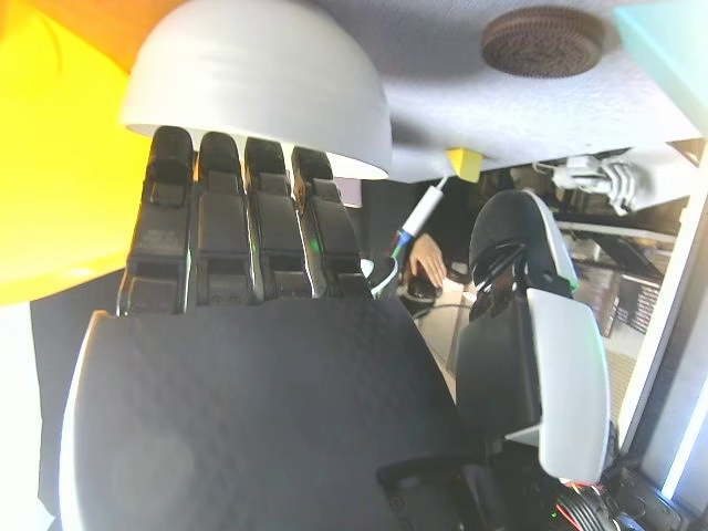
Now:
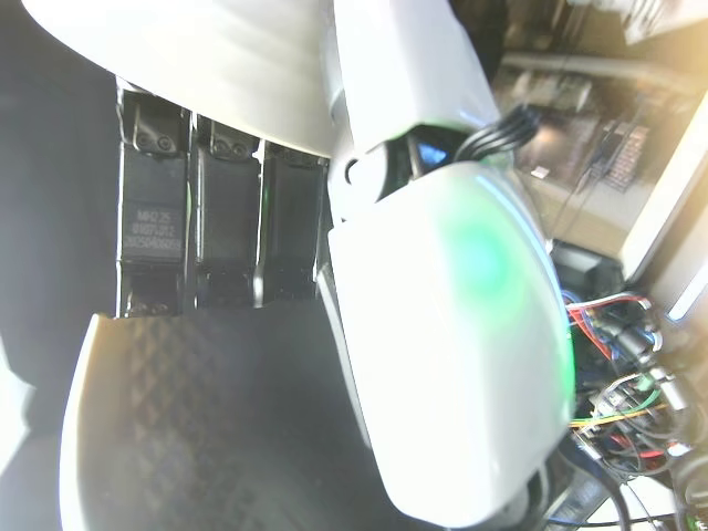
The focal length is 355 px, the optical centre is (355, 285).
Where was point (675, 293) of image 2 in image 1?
[664, 467]
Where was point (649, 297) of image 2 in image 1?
[639, 471]
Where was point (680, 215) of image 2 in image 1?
[653, 389]
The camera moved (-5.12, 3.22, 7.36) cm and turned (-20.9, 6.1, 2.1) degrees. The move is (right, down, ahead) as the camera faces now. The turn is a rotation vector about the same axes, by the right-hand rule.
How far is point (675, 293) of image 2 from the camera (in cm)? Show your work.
In image 1: (664, 467)
Lens distortion: too large to triangulate
Estimated depth ≈ 36.3 cm
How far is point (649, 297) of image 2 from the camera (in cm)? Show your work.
In image 1: (639, 471)
Lens distortion: too large to triangulate
Estimated depth ≈ 39.1 cm
